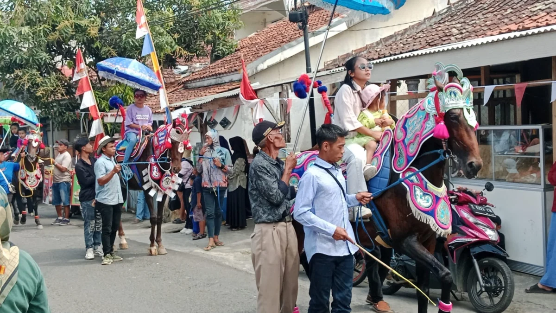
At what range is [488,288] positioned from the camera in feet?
21.6

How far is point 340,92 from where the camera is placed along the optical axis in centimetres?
619

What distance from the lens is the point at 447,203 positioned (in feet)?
18.7

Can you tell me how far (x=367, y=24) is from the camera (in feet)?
53.6

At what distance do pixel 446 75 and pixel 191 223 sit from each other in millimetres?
7984

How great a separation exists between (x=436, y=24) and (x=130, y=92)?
9.47m

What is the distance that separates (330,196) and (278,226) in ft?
1.97

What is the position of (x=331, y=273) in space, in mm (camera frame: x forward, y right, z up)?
(4898, 437, -967)

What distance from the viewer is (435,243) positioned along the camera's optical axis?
6.06 metres

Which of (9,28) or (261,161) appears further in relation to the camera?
(9,28)

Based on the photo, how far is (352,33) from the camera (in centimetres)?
1633

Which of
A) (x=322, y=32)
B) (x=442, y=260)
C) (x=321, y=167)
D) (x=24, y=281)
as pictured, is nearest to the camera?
(x=24, y=281)

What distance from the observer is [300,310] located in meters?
6.80

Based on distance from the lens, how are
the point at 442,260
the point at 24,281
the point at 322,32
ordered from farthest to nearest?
the point at 322,32 → the point at 442,260 → the point at 24,281

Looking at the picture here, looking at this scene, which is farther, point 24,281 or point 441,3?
point 441,3

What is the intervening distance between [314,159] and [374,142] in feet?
2.13

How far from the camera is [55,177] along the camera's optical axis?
47.0 ft

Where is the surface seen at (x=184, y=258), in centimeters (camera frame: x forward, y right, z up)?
(973, -154, -167)

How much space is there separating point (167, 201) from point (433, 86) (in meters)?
9.65

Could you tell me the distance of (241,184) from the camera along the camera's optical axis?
1195 centimetres

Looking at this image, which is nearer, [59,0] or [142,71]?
[142,71]

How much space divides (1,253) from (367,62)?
4539mm

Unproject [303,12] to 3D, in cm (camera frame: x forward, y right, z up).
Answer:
(1268, 54, 308)
